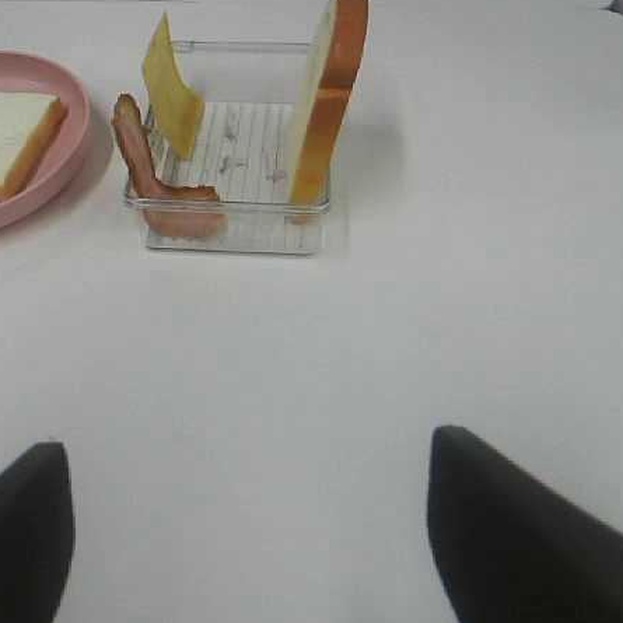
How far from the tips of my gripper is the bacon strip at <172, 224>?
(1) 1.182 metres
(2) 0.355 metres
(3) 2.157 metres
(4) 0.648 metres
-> (2)
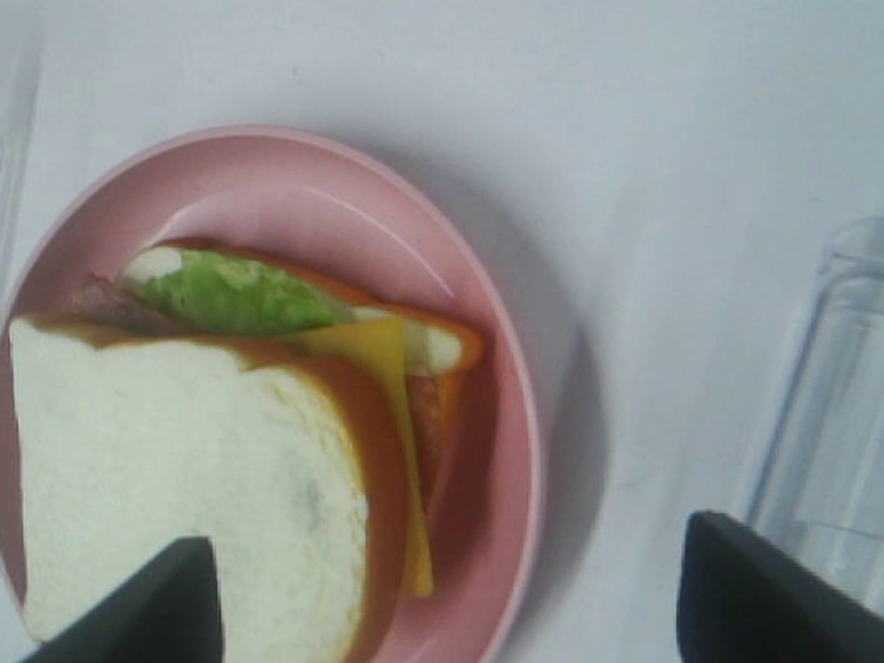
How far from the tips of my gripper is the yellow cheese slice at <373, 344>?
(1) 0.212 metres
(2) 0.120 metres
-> (2)
